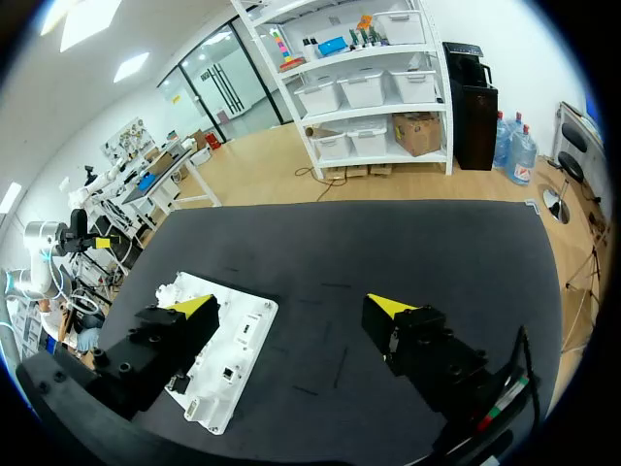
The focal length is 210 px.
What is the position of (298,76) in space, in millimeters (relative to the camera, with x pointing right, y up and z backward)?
(-11, 1380, -1504)

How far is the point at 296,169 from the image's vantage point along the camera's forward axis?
1.946 m

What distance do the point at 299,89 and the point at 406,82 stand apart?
74.3 cm

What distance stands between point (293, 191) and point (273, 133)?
1.712 meters

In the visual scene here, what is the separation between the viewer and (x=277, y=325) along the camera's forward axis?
11.11 inches

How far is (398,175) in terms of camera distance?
1395mm

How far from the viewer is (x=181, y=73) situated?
2.453 m

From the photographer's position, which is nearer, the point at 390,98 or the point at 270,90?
the point at 390,98

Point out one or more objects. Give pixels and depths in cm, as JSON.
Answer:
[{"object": "board", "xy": [244, 325], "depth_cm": 26.9}]

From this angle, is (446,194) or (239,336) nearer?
(239,336)

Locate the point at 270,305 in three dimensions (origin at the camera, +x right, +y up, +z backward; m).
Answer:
(-0.045, -0.120, -0.298)

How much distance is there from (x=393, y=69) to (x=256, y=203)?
1.554 metres

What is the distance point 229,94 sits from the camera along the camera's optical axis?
2754 mm

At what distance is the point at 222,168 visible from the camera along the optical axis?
2778mm

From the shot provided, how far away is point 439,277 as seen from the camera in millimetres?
227

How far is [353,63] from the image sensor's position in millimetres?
1203

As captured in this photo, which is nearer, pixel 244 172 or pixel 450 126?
pixel 450 126

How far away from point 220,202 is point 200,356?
1.999 meters
